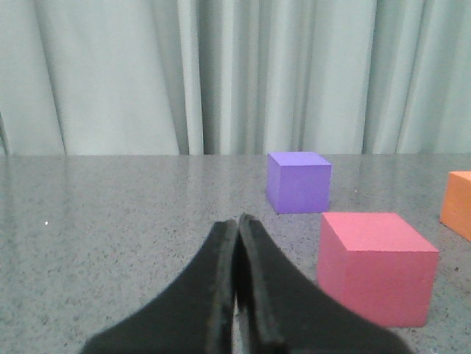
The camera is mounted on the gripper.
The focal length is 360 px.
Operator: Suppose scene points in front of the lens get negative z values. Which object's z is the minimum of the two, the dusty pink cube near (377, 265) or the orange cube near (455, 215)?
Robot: The orange cube
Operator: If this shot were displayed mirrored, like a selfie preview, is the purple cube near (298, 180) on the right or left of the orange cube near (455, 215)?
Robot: Right
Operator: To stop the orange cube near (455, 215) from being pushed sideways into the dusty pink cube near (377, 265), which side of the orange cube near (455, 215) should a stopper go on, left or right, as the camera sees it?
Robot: Left
